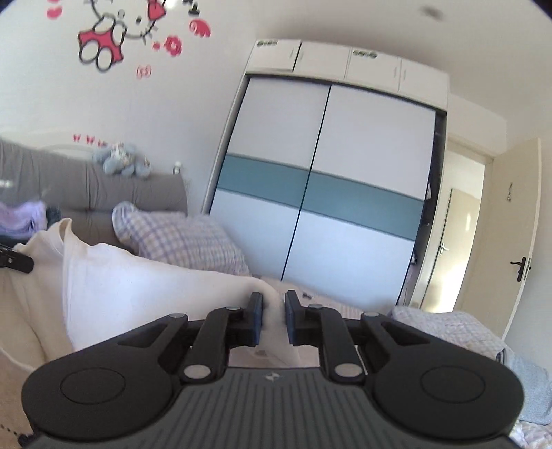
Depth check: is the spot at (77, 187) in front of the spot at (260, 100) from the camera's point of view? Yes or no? Yes
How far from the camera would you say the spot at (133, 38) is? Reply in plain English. Looking through the camera, the spot at (133, 38) is about 0.87 m away.
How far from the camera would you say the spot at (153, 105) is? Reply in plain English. In camera coordinates, the spot at (153, 105) has a depth of 1.23 m.
